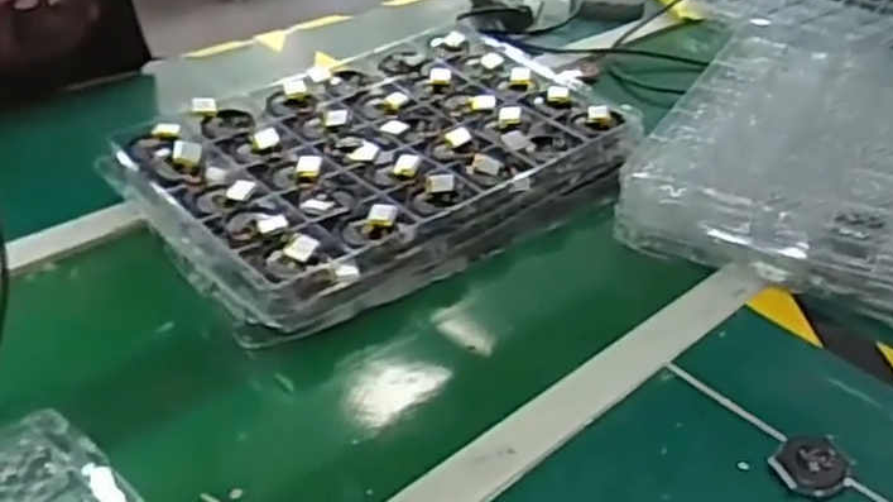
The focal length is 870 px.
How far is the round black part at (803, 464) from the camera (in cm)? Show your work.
Opposite edges: (767, 463), (849, 463)
Physical size: about 5.4 cm
Apparent size = 849 - 767 = 82 px
Distance = focal length * physical size / apparent size = 870 * 5.4 / 82 = 57.3 cm
